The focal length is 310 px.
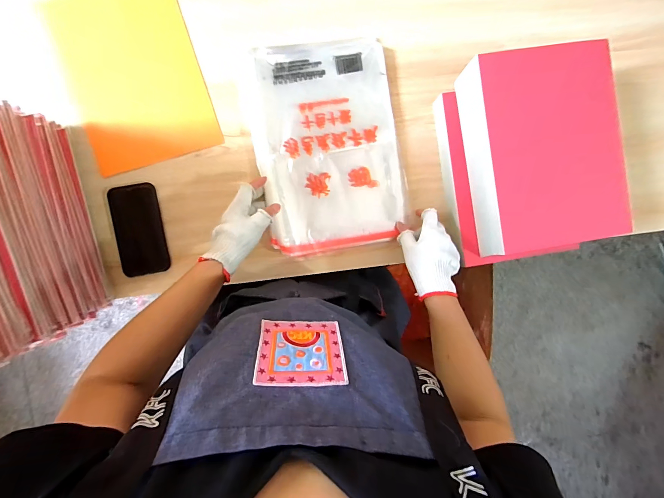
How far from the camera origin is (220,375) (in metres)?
0.263

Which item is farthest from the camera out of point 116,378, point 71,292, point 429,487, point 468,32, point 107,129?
point 468,32

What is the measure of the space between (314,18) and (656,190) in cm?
74.4

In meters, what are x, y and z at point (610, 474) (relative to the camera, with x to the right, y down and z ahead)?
(1.418, 1.148, 1.584)

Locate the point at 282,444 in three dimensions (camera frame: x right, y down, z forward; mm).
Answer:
(-33, 131, 210)

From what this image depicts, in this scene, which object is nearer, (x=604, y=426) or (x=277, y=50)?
(x=277, y=50)

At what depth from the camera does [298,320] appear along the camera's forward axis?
13.11 inches

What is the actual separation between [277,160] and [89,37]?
32.6 centimetres

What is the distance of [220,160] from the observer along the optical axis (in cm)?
54.4

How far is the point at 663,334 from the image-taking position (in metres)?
1.621

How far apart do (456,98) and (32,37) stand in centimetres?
74.8

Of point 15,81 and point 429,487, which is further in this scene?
point 15,81

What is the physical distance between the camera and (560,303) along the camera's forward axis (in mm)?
1482

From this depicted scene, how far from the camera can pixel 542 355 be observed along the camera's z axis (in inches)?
58.49

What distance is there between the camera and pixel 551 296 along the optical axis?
1473mm

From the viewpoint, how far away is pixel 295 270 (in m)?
0.556

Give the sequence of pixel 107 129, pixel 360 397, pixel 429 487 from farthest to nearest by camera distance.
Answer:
pixel 107 129 → pixel 360 397 → pixel 429 487

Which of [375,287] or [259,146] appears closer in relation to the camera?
[259,146]

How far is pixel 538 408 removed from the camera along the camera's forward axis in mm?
1483

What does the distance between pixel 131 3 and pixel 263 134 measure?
27.4 cm

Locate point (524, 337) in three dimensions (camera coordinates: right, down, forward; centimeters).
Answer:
(91.1, 41.6, 147.1)

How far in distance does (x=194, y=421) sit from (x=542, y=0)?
2.756 ft

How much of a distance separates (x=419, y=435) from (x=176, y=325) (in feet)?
1.001
